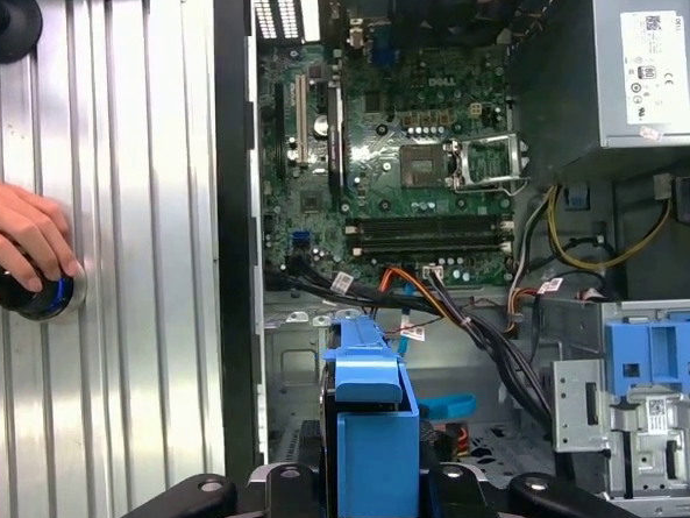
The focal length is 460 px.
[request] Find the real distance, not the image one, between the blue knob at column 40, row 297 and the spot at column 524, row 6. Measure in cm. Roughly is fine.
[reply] It comes to 49 centimetres.
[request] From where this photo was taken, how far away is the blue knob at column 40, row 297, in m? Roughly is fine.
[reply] I'd say 0.41 metres.
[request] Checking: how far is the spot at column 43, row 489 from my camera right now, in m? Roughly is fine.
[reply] Maybe 0.45 metres.
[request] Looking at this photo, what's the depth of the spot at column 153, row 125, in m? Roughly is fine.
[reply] 0.47 metres from the camera.
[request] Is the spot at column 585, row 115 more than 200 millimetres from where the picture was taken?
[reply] Yep
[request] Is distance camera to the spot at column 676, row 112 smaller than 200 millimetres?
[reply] Nope
